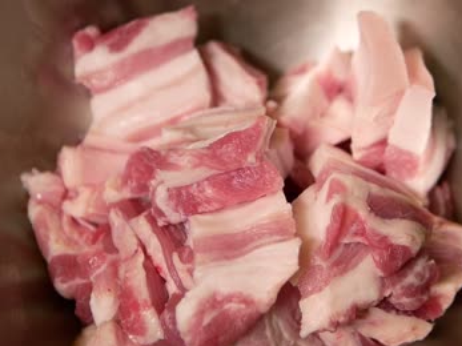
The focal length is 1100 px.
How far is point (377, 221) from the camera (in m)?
0.33
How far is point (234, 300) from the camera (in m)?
0.33
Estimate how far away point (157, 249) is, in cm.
34.0
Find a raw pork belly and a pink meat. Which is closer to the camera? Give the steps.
Raw pork belly: pixel (141, 75), depth ≈ 37.5 cm
Pink meat: pixel (353, 241), depth ≈ 33.4 cm
Depths: 33.4 < 37.5
Closer to the camera: pink meat
